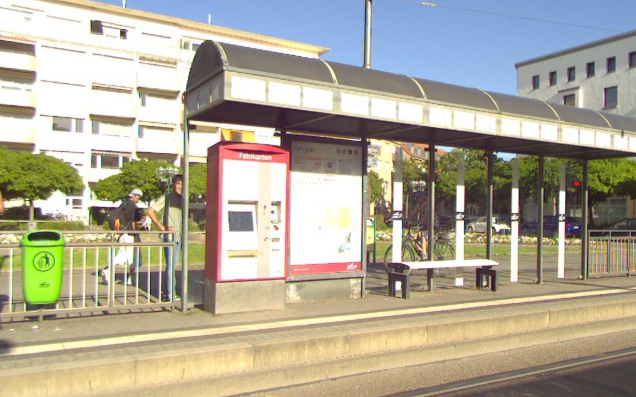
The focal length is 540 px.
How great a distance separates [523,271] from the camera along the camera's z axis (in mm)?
11326

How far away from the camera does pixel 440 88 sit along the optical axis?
23.2 ft

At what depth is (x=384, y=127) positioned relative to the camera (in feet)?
24.3

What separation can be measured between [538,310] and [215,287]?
3.95m

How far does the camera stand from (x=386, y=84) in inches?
256

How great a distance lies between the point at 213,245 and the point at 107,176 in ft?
121

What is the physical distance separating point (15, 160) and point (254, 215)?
2850cm

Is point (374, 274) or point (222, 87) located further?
point (374, 274)

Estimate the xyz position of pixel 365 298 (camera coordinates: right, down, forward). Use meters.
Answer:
(0.65, 1.31, 7.38)

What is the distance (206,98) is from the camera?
5749 mm

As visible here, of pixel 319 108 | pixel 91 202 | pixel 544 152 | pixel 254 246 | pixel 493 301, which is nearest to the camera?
pixel 319 108

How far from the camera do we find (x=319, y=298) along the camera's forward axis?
24.1ft

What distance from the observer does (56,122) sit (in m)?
50.5

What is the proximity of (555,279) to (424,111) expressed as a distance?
194 inches

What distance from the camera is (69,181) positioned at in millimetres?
31904

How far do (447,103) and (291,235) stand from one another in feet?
8.55

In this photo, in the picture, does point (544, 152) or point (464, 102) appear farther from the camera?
point (544, 152)

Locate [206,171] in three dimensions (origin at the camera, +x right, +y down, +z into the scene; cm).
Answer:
(-134, -31, 657)

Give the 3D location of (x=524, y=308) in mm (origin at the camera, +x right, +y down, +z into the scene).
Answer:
(2507, 1290, 6561)

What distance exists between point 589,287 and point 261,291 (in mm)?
5310

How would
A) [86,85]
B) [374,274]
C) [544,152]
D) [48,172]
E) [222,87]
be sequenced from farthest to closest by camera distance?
[86,85], [48,172], [374,274], [544,152], [222,87]

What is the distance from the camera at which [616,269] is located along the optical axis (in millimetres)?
11713
